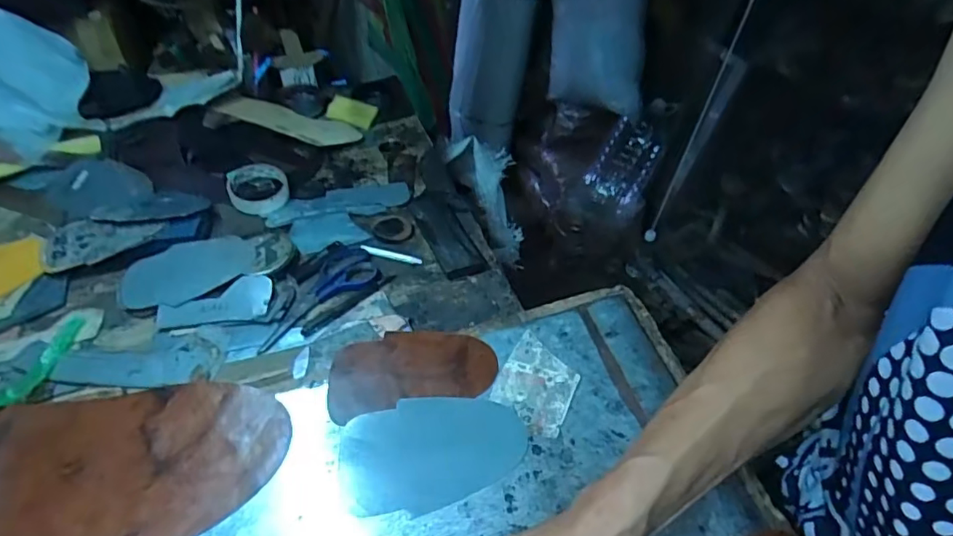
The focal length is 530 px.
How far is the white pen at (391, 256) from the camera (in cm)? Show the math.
Edge pixels: (360, 247), (422, 263)
Physical size across the line of sight ~ 8.3 cm
Apparent size = sqrt((422 - 360)**2 + (263 - 247)**2) = 64 px
Distance from the camera = focal length * physical size / apparent size = 530 * 8.3 / 64 = 68.7 cm
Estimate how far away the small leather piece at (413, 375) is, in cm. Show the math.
Edge pixels: (327, 389), (495, 353)
Physical size across the line of sight ~ 17.3 cm
Apparent size = sqrt((495 - 327)**2 + (389 - 353)**2) = 172 px
Distance from the camera = focal length * physical size / apparent size = 530 * 17.3 / 172 = 53.3 cm
